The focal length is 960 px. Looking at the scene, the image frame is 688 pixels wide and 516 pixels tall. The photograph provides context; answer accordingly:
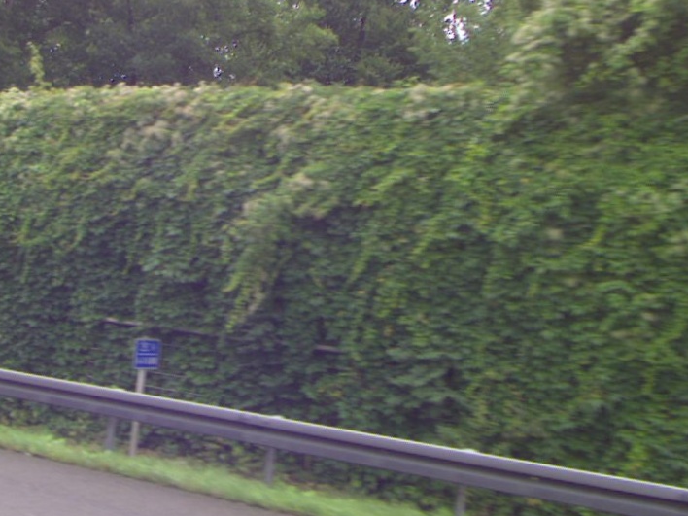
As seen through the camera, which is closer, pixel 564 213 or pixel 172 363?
pixel 564 213

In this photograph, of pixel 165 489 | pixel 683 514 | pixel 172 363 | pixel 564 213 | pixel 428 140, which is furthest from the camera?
pixel 172 363

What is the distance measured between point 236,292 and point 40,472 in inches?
148

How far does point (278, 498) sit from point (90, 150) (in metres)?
5.94

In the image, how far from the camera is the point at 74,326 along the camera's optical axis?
13.0m

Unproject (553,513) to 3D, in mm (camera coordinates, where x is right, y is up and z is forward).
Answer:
(2175, -2634, 10668)

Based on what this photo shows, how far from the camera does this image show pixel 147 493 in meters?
8.68

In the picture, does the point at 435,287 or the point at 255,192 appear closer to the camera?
the point at 435,287

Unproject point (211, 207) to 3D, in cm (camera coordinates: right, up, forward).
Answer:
(-167, 62, 1201)

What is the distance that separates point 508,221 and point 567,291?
3.00ft

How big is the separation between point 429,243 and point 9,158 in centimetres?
631

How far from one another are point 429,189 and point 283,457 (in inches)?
140

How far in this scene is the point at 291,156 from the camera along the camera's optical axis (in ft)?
38.5

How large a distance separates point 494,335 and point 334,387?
1.95 meters

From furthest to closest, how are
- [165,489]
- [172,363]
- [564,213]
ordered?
1. [172,363]
2. [564,213]
3. [165,489]

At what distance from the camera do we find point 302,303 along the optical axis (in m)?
11.5

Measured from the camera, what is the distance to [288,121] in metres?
12.1

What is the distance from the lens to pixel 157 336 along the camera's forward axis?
12.6m

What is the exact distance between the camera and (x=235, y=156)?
12193mm

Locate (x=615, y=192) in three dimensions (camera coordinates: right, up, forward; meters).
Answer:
(2.64, 0.60, 10.36)

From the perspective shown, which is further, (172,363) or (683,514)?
(172,363)

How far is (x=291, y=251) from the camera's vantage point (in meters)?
11.4

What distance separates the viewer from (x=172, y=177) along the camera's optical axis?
12.3 metres
